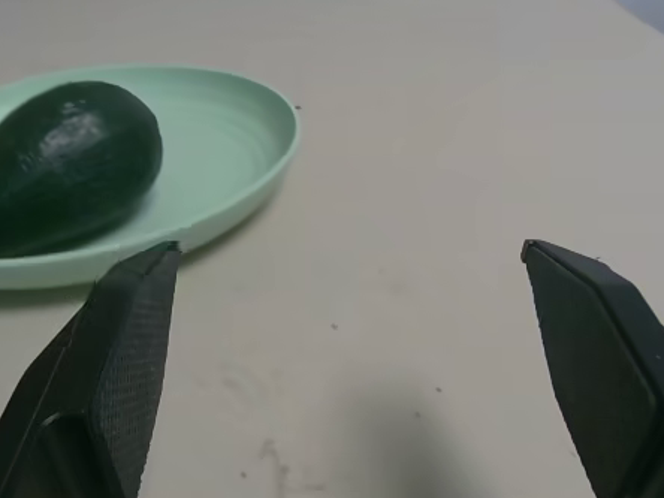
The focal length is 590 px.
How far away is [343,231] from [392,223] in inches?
0.86

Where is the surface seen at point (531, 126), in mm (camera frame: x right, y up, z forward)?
(109, 68, 326)

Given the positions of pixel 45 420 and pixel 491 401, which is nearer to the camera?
pixel 45 420

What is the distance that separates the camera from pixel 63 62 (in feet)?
1.275

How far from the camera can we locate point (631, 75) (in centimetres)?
38.1

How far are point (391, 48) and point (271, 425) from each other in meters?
0.311

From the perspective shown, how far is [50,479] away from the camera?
76mm

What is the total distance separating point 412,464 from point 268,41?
340 mm

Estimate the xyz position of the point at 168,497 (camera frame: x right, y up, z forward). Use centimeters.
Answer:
(-4.4, -6.7, 15.8)

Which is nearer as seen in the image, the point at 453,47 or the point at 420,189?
the point at 420,189

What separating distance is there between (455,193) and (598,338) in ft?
0.597

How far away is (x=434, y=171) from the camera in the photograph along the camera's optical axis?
0.289m

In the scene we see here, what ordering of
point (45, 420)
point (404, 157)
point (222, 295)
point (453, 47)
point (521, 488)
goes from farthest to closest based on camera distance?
point (453, 47) → point (404, 157) → point (222, 295) → point (521, 488) → point (45, 420)

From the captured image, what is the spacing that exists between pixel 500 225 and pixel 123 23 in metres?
0.351

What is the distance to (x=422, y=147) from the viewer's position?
0.308m

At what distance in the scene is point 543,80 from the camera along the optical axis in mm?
373

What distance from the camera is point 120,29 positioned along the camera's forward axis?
44.2 cm

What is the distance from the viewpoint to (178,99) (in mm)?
312

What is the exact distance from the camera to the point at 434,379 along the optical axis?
19.1 centimetres

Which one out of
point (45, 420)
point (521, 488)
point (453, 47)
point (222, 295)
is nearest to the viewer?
point (45, 420)

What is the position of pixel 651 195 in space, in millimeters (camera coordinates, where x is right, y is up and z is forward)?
(146, 25, 275)

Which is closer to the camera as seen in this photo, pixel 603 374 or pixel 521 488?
pixel 603 374

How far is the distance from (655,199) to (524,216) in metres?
0.064
